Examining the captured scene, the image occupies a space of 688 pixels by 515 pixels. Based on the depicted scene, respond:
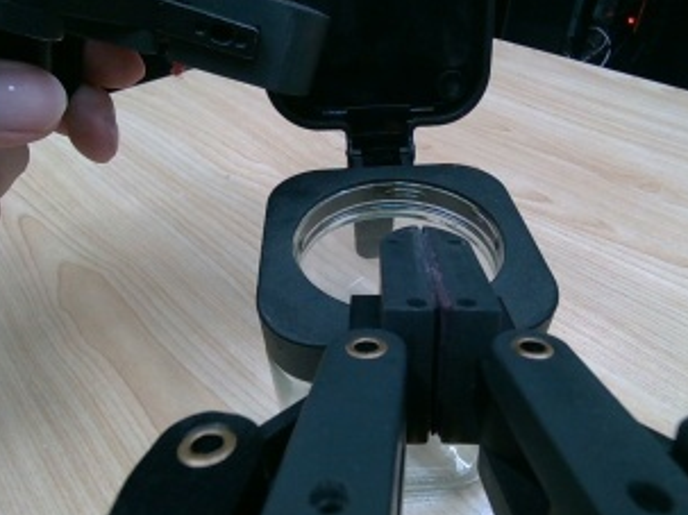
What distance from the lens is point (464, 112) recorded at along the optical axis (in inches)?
6.45

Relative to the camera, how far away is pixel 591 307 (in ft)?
0.717

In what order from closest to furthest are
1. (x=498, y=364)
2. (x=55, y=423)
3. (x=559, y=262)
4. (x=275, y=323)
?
(x=498, y=364)
(x=275, y=323)
(x=55, y=423)
(x=559, y=262)

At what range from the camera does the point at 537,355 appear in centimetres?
6.9

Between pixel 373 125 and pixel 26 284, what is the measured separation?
192 millimetres

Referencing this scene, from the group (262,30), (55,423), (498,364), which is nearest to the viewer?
(498,364)

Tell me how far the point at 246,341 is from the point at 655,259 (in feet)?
0.674

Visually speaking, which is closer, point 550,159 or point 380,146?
point 380,146

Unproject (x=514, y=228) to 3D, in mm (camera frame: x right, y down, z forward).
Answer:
(43, -7, 121)

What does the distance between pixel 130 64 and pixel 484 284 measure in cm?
12.1

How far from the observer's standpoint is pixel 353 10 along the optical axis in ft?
0.482

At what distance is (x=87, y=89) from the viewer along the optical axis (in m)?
0.148

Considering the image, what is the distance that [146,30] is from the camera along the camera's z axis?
0.404 ft

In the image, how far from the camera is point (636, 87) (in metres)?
0.406

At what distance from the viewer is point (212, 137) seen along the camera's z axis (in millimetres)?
358

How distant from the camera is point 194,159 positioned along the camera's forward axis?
335 millimetres

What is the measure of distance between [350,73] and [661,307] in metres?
0.176

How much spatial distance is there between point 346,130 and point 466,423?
0.113 meters

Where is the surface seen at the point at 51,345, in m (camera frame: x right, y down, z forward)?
(-0.124, 0.038, 0.218)

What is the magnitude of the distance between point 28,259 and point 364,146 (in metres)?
0.197

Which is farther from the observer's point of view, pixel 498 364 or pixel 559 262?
pixel 559 262

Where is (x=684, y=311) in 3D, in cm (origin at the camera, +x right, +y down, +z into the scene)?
(15.6, 2.5, 21.4)

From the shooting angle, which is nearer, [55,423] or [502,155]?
[55,423]
